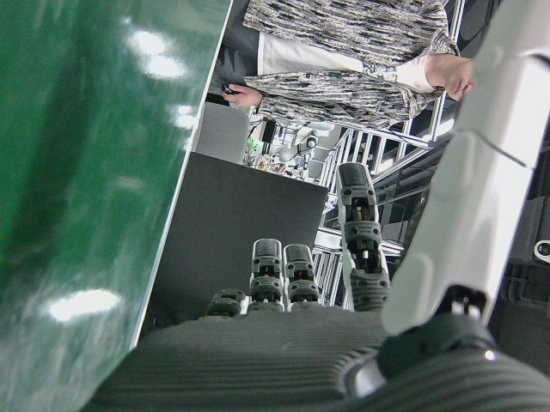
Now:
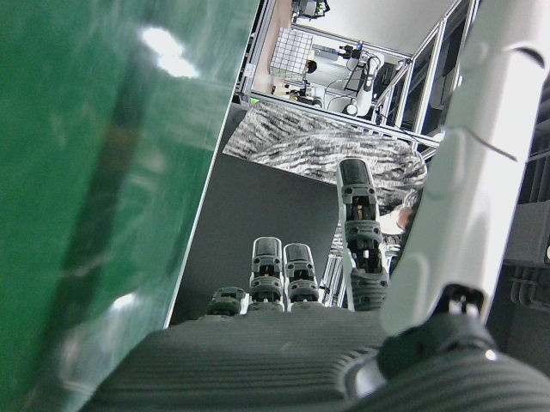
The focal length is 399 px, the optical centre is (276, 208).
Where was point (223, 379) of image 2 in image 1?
on the gripper
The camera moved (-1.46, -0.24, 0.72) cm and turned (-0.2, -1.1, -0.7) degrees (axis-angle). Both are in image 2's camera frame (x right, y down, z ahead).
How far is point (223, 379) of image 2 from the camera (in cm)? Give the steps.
In image 1: it moves with the camera, so can't triangulate
Depth by eye ≈ 7.2 cm
